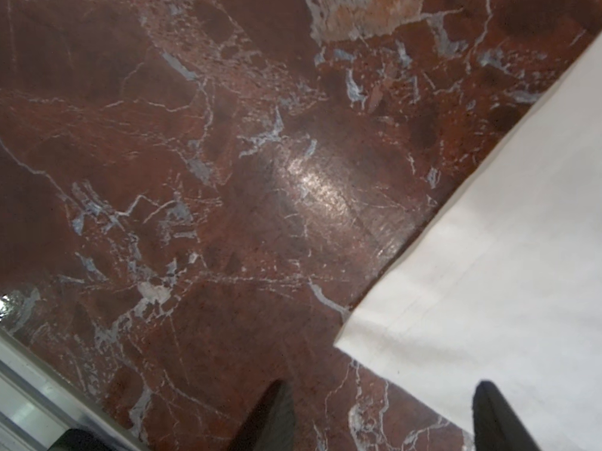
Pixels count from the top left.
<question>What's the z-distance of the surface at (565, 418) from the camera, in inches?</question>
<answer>Around 5.5in.</answer>
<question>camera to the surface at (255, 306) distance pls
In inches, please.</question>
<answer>6.7in, roughly.</answer>
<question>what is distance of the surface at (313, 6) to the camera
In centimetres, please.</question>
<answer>It's roughly 11.9cm from the lens.</answer>
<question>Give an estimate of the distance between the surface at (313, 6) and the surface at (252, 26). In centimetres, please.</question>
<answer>Straight line: 2.1cm.</answer>
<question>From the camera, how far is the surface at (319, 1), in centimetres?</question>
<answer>Somewhere near 11.8cm.</answer>
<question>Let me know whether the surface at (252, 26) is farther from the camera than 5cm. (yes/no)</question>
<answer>Yes.</answer>
